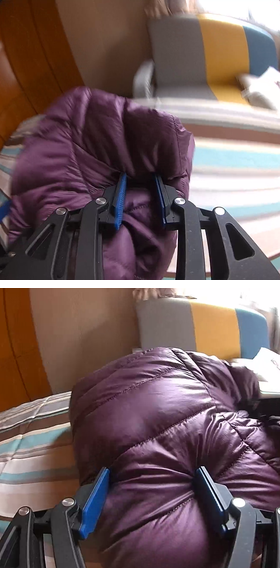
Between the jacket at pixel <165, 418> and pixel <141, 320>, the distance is 41.0 inches.
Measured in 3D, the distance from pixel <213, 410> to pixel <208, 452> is 1.9 inches.
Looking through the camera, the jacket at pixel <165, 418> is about 5.2 inches away.
